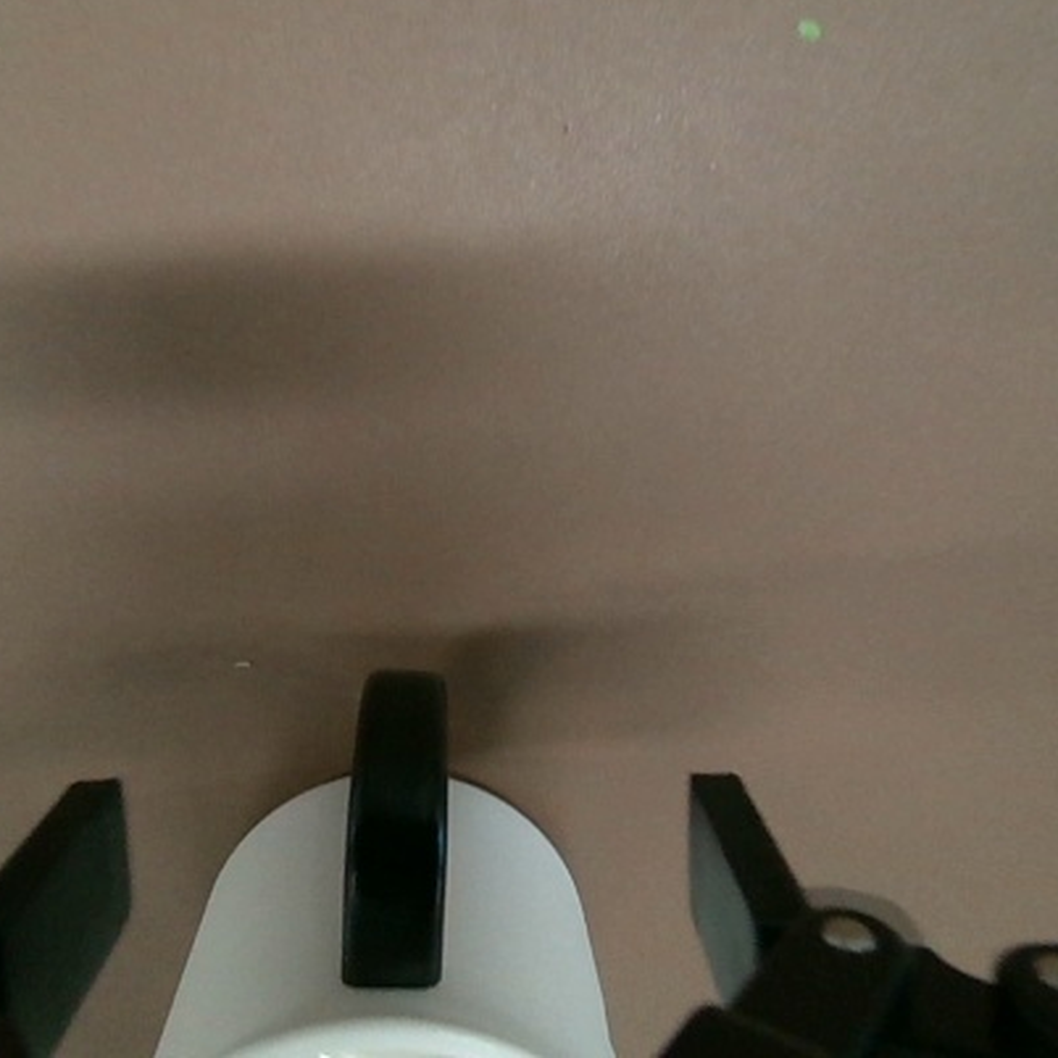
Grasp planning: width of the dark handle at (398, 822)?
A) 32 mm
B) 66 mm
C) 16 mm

C)

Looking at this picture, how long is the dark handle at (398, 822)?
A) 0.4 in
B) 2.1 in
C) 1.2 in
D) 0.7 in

B)

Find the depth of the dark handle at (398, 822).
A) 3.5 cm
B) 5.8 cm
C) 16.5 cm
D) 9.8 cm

C)

